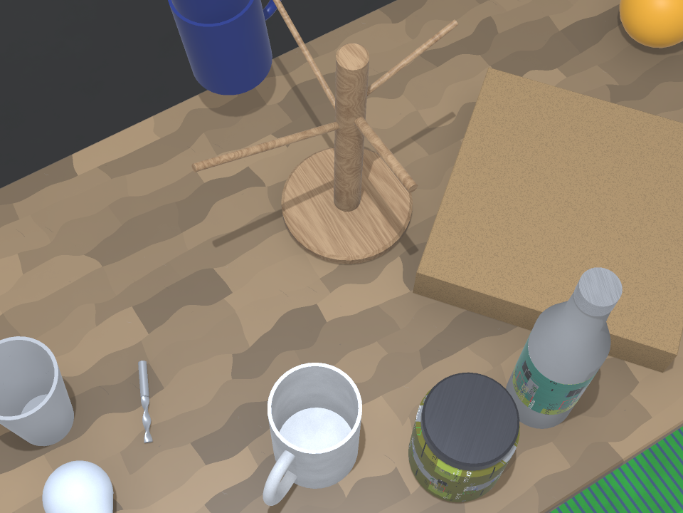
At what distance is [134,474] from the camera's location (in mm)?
885

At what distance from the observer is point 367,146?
103.8cm

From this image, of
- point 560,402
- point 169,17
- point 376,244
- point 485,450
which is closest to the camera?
point 485,450

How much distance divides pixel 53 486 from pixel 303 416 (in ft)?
0.714

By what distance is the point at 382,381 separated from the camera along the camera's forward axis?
926 mm

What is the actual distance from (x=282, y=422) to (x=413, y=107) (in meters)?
0.362

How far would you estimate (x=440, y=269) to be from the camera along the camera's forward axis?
0.927 meters

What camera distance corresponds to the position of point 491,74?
40.33 inches

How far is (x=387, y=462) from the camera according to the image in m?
0.893

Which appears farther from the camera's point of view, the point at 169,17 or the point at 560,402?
the point at 169,17

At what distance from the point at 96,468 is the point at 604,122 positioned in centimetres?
56.9

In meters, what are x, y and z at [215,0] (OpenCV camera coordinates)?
(-0.119, -0.242, 0.978)

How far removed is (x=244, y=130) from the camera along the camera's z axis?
1.045m

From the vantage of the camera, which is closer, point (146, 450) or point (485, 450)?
point (485, 450)

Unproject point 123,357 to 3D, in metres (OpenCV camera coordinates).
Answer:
(-0.197, 0.091, 0.933)

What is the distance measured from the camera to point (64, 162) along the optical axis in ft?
3.362

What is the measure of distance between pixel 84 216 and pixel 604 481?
1.092 meters
